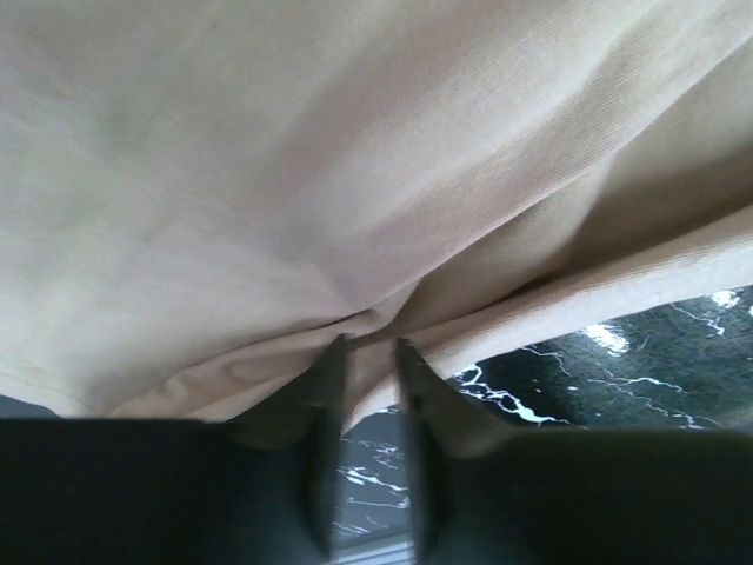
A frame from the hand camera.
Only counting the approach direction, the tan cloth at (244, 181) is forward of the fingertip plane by 2.6 cm.
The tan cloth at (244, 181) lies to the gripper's left.
